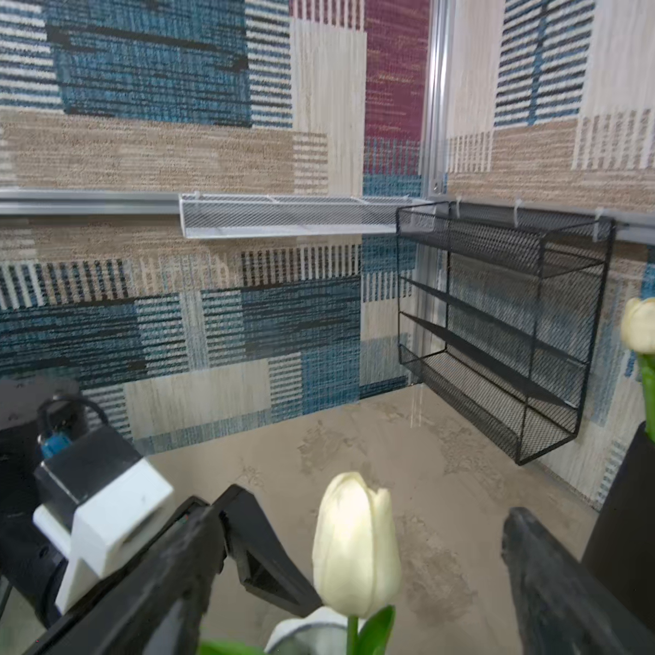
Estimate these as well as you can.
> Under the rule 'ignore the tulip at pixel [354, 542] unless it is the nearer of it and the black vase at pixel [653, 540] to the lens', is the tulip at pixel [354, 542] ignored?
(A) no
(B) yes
A
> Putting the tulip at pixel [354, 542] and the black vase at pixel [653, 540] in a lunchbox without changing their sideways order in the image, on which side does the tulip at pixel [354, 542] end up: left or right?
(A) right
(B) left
B
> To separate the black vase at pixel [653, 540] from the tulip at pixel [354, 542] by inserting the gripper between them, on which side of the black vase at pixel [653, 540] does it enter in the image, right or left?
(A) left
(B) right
A
